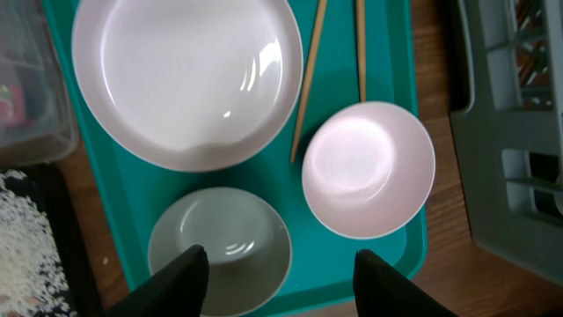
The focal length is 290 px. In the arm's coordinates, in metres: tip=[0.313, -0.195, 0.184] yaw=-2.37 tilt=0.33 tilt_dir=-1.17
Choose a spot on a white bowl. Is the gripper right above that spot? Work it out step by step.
White bowl: pixel (188, 64)
Going straight down, the gripper lands at: (256, 165)
Offset right in the picture ≈ -0.061 m
Offset up in the picture ≈ 0.093 m
Picture right, in the arm's axes = (cos(yaw), sin(yaw)) = (cos(-2.37), sin(-2.37)) = (-0.717, -0.697)
Picture up, in the arm's axes = (-sin(yaw), cos(yaw)) = (0.697, -0.717)
Move = offset right × picture right + offset up × picture up = -0.061 × (-0.717, -0.697) + 0.093 × (0.697, -0.717) = (0.109, -0.024) m
Target = tip + move = (0.313, -0.195) + (0.109, -0.024) = (0.422, -0.219) m
Length of the move = √(0.109² + (-0.024)²) = 0.112 m
Lined up (within 0.02 m)? 0.112 ≥ 0.02, so no
